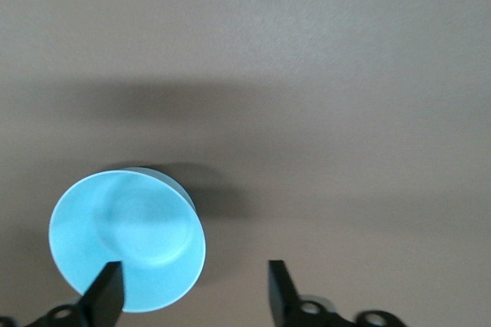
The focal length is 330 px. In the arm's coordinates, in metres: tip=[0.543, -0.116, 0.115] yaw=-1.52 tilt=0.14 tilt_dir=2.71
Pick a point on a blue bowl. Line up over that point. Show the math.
Blue bowl: at (131, 215)
Going straight down, the gripper lands at: (213, 189)
Offset right in the image ≈ -0.072 m
Offset up in the image ≈ -0.022 m
Image right, in the arm's axes = (cos(yaw), sin(yaw)) = (cos(-1.52), sin(-1.52)) = (0.051, -0.999)
Image up, in the arm's axes = (-sin(yaw), cos(yaw)) = (0.999, 0.051)
Move = offset right * image right + offset up * image up = -0.072 * (0.051, -0.999) + (-0.022) * (0.999, 0.051) = (-0.026, 0.071) m
Target = tip + move = (0.543, -0.116) + (-0.026, 0.071) = (0.517, -0.045) m
Distance to move = sqrt((-0.026)^2 + 0.071^2) = 0.076 m
Lined up before moving (within 0.02 m)? 0.076 >= 0.02, so no
